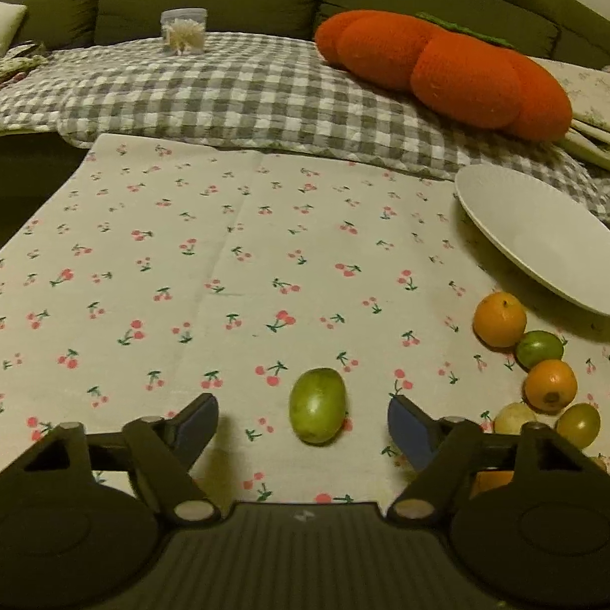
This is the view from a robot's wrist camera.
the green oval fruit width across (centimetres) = 2.7
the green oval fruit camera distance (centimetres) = 16.1
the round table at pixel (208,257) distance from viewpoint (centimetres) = 24.2
